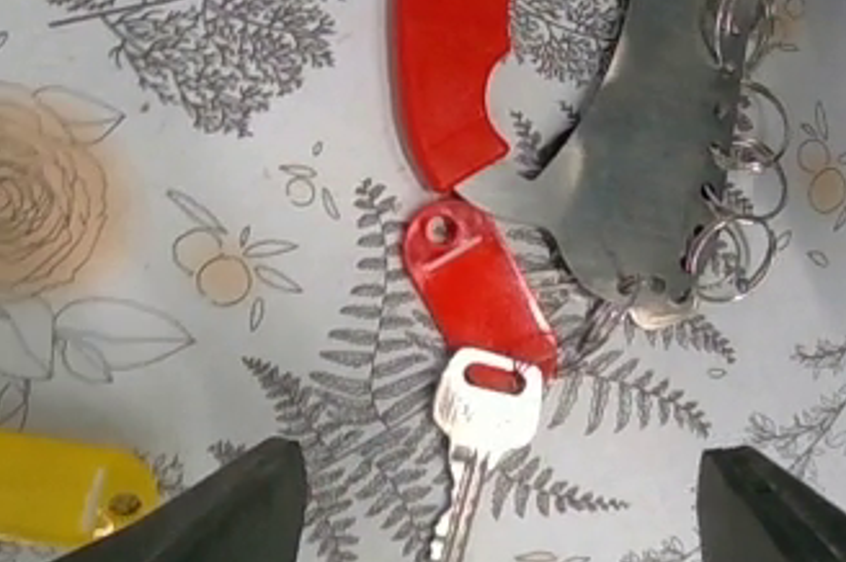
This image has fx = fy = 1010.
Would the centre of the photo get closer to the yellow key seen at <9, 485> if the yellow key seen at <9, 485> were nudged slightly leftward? No
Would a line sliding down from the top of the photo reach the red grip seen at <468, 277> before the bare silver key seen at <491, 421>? Yes
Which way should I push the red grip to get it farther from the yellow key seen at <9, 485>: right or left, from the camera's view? Right
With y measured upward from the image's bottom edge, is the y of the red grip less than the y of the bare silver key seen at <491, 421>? No
